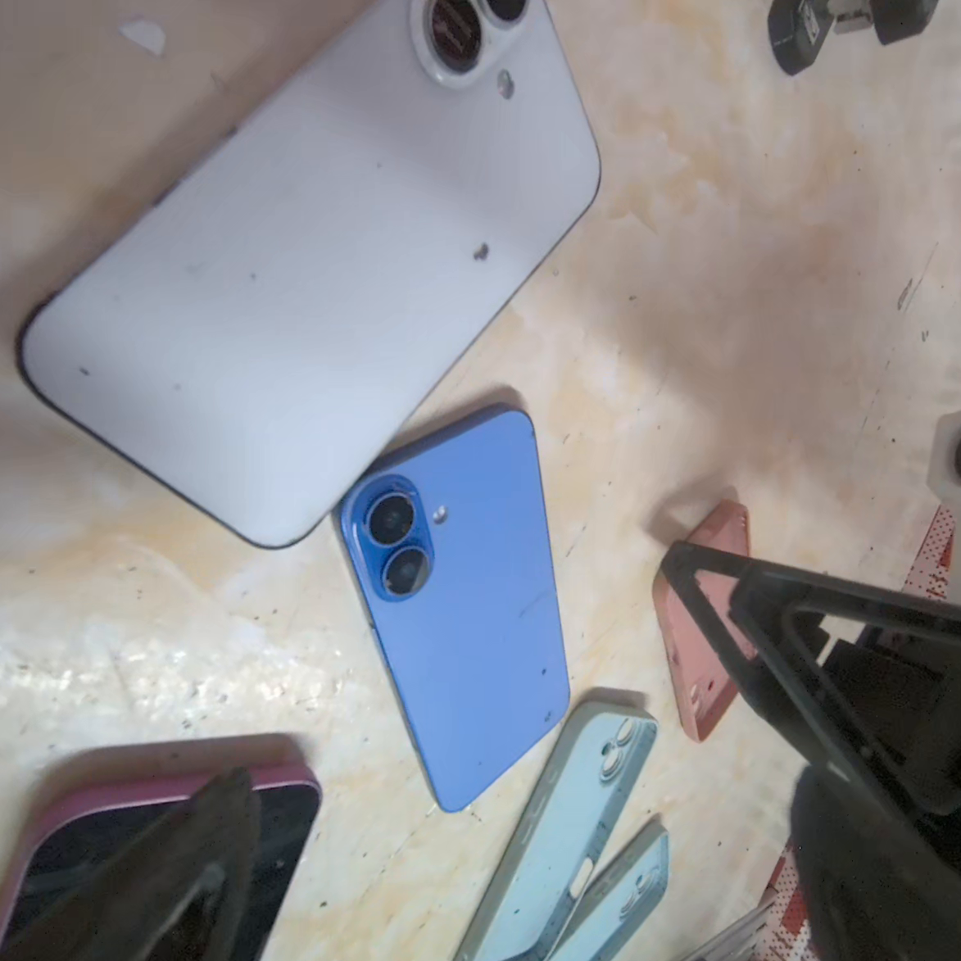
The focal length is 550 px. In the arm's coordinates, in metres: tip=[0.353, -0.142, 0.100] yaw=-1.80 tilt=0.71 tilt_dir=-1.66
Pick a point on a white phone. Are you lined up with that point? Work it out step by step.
White phone: pixel (311, 281)
Where the gripper would land if lowered vertically: (307, 580)
Offset right in the image ≈ 0.007 m
Offset up in the image ≈ 0.076 m
Image right, in the arm's axes = (cos(yaw), sin(yaw)) = (cos(-1.80), sin(-1.80)) = (-0.227, -0.974)
Image up, in the arm's axes = (-sin(yaw), cos(yaw)) = (0.974, -0.227)
Move = offset right × image right + offset up × image up = 0.007 × (-0.227, -0.974) + 0.076 × (0.974, -0.227) = (0.072, -0.024) m
Target = tip + move = (0.353, -0.142) + (0.072, -0.024) = (0.425, -0.166) m
Distance to move = √(0.072² + (-0.024)²) = 0.076 m
Lined up (within 0.02 m)? 0.076 ≥ 0.02, so no
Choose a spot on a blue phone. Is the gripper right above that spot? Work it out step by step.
Blue phone: pixel (460, 613)
Where the gripper would land if lowered vertically: (307, 580)
Offset right in the image ≈ 0.048 m
Offset up in the image ≈ -0.028 m
Image right, in the arm's axes = (cos(yaw), sin(yaw)) = (cos(-1.80), sin(-1.80)) = (-0.227, -0.974)
Image up, in the arm's axes = (-sin(yaw), cos(yaw)) = (0.974, -0.227)
Move = offset right × image right + offset up × image up = 0.048 × (-0.227, -0.974) + (-0.028) × (0.974, -0.227) = (-0.038, -0.040) m
Target = tip + move = (0.353, -0.142) + (-0.038, -0.040) = (0.315, -0.182) m
Distance to move = √((-0.038)² + (-0.040)²) = 0.055 m
Lined up (within 0.02 m)? 0.055 ≥ 0.02, so no
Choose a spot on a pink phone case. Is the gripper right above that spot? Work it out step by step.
Pink phone case: pixel (687, 653)
Where the gripper would land if lowered vertically: (307, 580)
Offset right in the image ≈ 0.208 m
Offset up in the image ≈ -0.124 m
Image right, in the arm's axes = (cos(yaw), sin(yaw)) = (cos(-1.80), sin(-1.80)) = (-0.227, -0.974)
Image up, in the arm's axes = (-sin(yaw), cos(yaw)) = (0.974, -0.227)
Move = offset right × image right + offset up × image up = 0.208 × (-0.227, -0.974) + (-0.124) × (0.974, -0.227) = (-0.168, -0.174) m
Target = tip + move = (0.353, -0.142) + (-0.168, -0.174) = (0.185, -0.316) m
Distance to move = √((-0.168)² + (-0.174)²) = 0.242 m
Lined up (within 0.02 m)? 0.242 ≥ 0.02, so no
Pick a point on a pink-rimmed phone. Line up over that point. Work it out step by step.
Pink-rimmed phone: pixel (74, 843)
Where the gripper would land if lowered vertically: (307, 580)
Offset right in the image ≈ -0.063 m
Offset up in the image ≈ -0.037 m
Image right, in the arm's axes = (cos(yaw), sin(yaw)) = (cos(-1.80), sin(-1.80)) = (-0.227, -0.974)
Image up, in the arm's axes = (-sin(yaw), cos(yaw)) = (0.974, -0.227)
Move = offset right × image right + offset up × image up = -0.063 × (-0.227, -0.974) + (-0.037) × (0.974, -0.227) = (-0.022, 0.070) m
Target = tip + move = (0.353, -0.142) + (-0.022, 0.070) = (0.331, -0.072) m
Distance to move = √((-0.022)² + 0.070²) = 0.073 m
Lined up to begin with (within 0.02 m)? 0.073 ≥ 0.02, so no
